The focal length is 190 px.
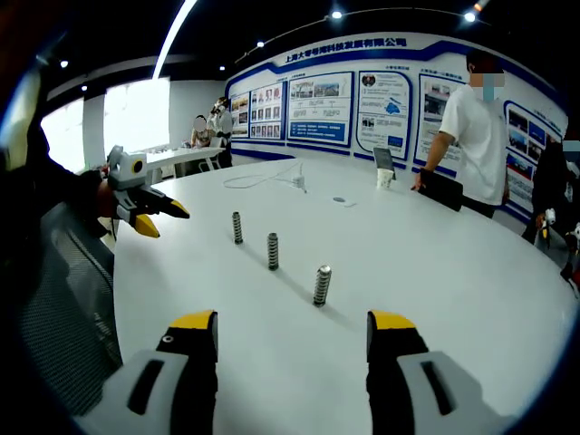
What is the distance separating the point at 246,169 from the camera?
91.6cm

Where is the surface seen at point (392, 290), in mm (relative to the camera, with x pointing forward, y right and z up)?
(239, 145, -97)

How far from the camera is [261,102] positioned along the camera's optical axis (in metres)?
3.048

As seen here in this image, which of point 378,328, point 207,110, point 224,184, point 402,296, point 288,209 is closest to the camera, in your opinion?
point 378,328

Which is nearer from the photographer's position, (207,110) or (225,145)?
(225,145)

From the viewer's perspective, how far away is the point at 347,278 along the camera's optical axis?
0.265 m

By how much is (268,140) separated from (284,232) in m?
3.275

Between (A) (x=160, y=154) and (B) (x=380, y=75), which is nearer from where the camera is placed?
(B) (x=380, y=75)

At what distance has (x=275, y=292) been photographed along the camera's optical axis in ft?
0.781

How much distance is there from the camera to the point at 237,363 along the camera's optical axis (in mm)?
144

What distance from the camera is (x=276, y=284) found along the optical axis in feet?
0.824

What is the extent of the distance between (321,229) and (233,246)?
0.180 meters

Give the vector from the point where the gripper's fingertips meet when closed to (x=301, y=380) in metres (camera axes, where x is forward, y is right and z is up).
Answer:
(0.008, 0.003, -0.083)

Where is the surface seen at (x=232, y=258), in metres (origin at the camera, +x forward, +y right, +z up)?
(0.294, -0.098, -0.057)

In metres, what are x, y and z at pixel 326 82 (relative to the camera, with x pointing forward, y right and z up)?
(2.032, 0.450, 1.899)

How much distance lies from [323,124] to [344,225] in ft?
7.755

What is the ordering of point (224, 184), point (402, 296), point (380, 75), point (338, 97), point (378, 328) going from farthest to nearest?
point (338, 97), point (380, 75), point (224, 184), point (402, 296), point (378, 328)

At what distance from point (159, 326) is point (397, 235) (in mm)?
466

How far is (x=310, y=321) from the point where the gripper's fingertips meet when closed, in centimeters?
9.0

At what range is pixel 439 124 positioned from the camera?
1.306m

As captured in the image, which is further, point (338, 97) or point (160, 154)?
point (160, 154)

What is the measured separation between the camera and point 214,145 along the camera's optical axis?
2.414m

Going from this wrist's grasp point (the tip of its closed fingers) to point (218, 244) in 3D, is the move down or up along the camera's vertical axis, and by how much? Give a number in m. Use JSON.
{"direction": "up", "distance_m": 0.024}

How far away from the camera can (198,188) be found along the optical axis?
0.632 m

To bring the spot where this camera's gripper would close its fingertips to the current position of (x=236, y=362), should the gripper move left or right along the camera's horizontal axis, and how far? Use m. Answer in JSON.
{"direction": "left", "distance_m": 0.060}

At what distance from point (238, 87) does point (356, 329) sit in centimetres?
468.3

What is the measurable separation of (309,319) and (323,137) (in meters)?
2.596
